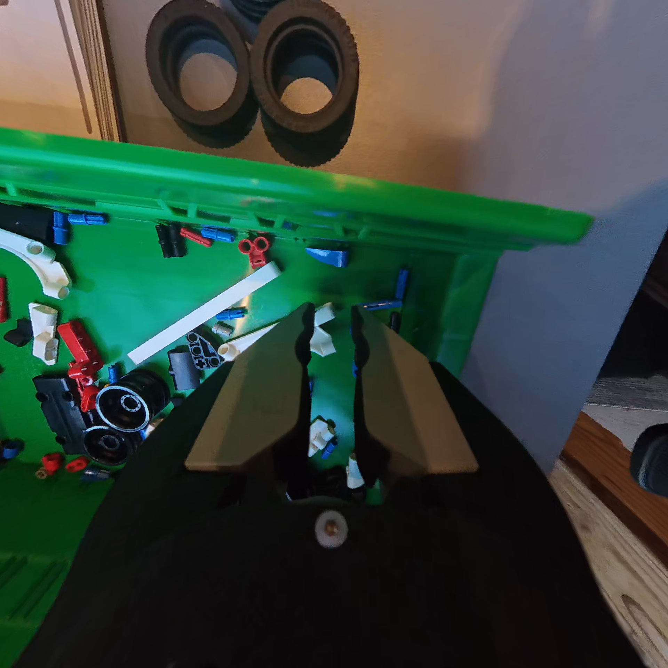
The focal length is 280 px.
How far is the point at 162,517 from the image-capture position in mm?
55

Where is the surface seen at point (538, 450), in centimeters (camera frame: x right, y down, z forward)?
(14.1, 8.1, 19.4)

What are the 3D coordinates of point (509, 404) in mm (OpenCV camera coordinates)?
(115, 46, 183)

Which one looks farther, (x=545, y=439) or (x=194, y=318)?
(x=545, y=439)

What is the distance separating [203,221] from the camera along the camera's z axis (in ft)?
0.30

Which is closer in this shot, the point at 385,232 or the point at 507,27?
the point at 385,232

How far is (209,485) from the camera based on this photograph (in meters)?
0.06

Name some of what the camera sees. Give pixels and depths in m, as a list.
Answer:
- long white beam (206, 314): 0.153 m
- white arch (43, 260): 0.143 m

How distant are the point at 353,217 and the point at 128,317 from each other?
0.16m

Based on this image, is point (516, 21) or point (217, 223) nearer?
point (217, 223)

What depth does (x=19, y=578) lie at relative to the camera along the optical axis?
15.0 cm

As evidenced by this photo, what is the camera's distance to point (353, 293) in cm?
15.7

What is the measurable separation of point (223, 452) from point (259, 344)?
4.3cm

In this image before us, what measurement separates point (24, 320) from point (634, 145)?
1.089ft

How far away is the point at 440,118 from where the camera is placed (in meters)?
0.13

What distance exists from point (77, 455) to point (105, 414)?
0.234 feet

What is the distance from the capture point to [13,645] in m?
0.13

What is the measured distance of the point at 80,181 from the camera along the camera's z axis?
2.34 inches
